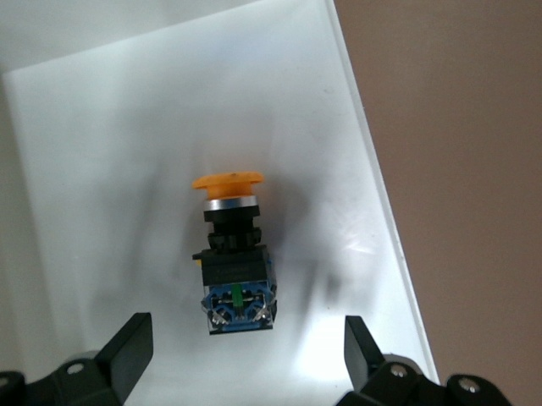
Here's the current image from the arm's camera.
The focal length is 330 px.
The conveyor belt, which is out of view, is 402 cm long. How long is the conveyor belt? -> The conveyor belt is 402 cm long.
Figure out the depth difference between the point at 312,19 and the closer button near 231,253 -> About 3.3 centimeters.
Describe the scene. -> A push-button switch with an orange mushroom-shaped head and a black and blue body lies in a white bin. Two black gripper fingers reach in from the bottom of the view. A plain brown surface is visible to the right of the bin.
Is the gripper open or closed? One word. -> Open
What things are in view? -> I can see a push-button switch with an orange head, a white bin, two black gripper fingers and a brown surface.
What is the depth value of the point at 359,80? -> It's 34.2 centimeters away.
